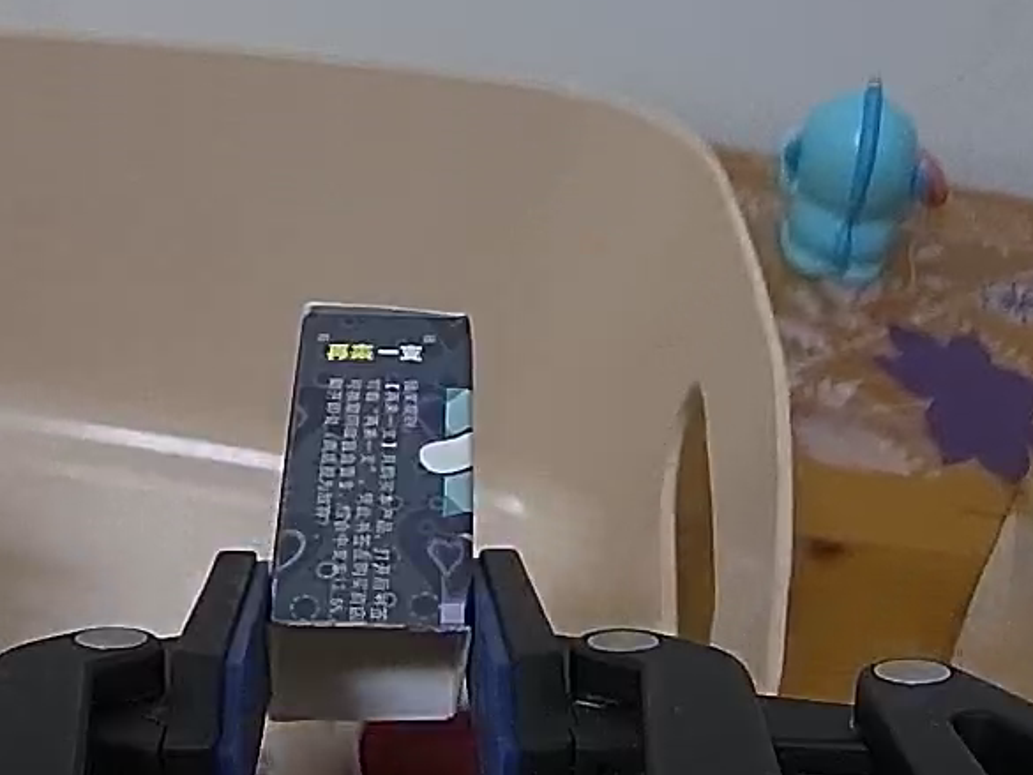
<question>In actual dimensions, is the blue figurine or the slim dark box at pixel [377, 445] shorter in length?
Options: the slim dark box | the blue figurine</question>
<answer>the slim dark box</answer>
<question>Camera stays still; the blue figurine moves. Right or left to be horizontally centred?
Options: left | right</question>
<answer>left</answer>
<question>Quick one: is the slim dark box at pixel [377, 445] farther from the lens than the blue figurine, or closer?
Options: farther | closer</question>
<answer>closer</answer>
